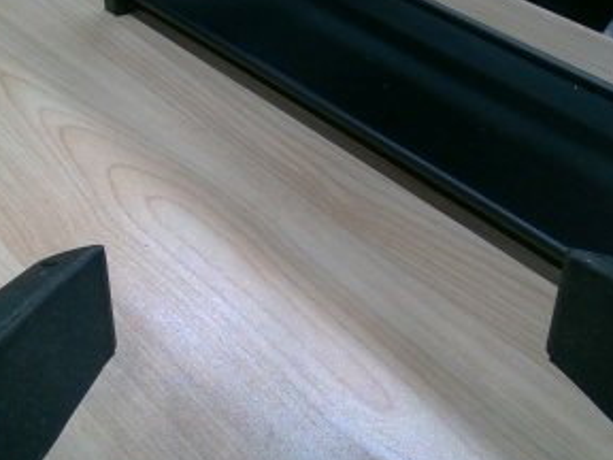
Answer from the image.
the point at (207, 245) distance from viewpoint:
8.5 inches
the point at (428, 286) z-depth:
9.1 inches
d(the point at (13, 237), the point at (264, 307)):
4.4 inches
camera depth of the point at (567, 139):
13.1 inches
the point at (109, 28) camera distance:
13.3 inches
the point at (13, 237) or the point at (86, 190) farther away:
the point at (86, 190)
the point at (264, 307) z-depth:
7.8 inches
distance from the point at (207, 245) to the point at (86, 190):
2.6 inches
